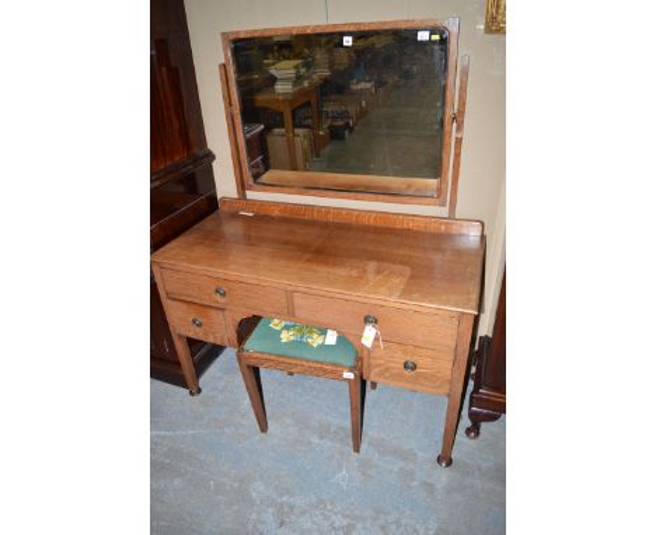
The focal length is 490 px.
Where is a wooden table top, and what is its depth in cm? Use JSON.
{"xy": [335, 259], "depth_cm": 157.4}
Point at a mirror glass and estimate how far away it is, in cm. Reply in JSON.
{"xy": [344, 108], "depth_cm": 162.9}
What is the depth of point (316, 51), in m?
1.588
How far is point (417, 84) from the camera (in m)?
1.538
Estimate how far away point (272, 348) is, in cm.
160.9
